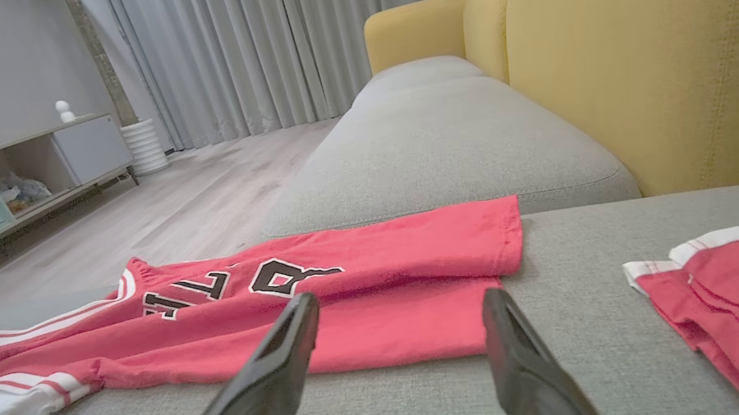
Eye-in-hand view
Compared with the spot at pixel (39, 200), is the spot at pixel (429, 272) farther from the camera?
No
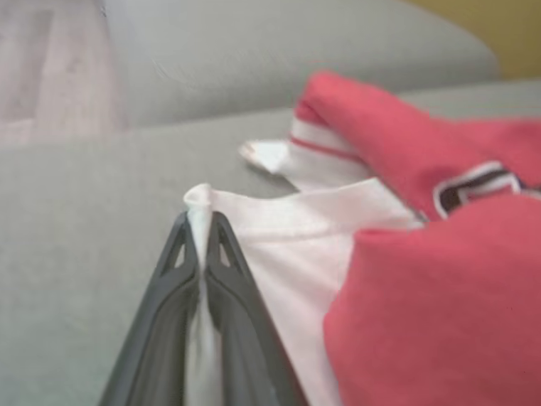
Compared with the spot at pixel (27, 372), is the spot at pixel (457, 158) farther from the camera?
Yes
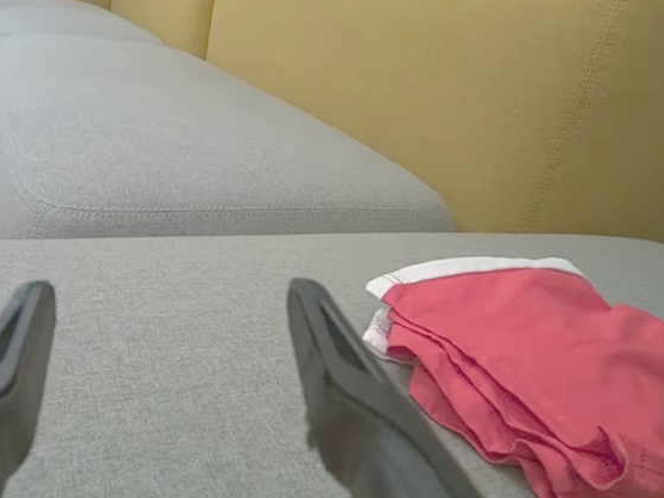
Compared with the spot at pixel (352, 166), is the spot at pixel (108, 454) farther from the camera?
No
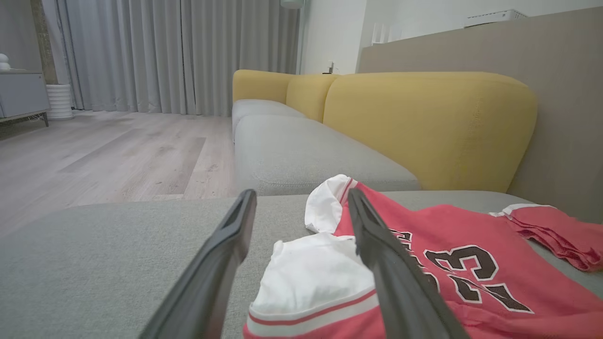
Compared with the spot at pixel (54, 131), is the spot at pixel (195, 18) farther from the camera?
Yes
